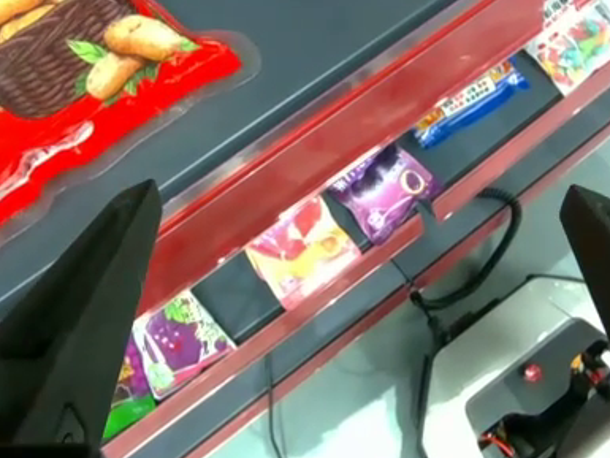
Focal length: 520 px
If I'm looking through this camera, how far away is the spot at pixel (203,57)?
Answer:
22.4 centimetres.
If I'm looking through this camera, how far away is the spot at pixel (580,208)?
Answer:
12.3 centimetres.
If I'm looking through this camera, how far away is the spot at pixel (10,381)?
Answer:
7.4 centimetres.
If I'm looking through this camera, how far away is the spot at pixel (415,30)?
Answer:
23.3 centimetres.
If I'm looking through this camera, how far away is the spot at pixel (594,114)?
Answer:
109.0 centimetres.
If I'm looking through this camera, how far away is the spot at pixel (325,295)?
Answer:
63.3 centimetres.
